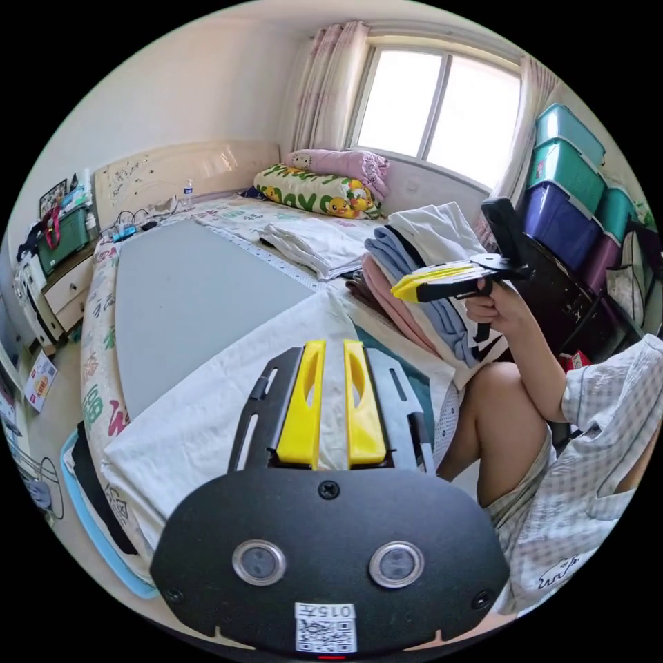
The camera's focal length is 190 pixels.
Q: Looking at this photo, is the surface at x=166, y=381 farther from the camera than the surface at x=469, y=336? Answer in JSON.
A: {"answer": false}
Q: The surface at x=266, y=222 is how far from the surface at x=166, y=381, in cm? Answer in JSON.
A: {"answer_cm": 86.3}
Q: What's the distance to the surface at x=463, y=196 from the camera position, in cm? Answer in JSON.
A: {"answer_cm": 99.6}
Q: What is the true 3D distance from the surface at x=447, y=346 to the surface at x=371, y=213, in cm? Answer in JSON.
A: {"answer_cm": 128.3}
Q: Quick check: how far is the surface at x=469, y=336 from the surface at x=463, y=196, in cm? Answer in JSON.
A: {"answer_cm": 141.4}
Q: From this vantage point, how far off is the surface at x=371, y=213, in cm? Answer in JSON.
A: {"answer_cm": 123.2}
